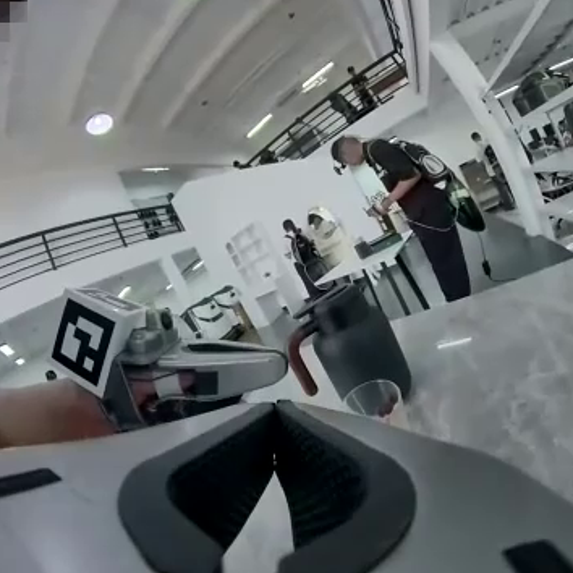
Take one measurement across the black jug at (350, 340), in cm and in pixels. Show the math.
Physical size ≈ 16.9 cm
Endpoints: (288, 342), (396, 340)
Size in the image = √((396 - 288)² + (342 - 340)²) = 108 px
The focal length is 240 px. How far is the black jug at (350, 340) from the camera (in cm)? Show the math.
Depth = focal length · physical size / size in the image = 240 · 16.9 / 108 = 37.6 cm
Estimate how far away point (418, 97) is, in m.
3.539
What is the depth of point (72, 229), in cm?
388.6
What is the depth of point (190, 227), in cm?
549.7
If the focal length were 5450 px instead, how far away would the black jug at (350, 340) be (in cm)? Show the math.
Depth = focal length · physical size / size in the image = 5450 · 16.9 / 108 = 852.8 cm
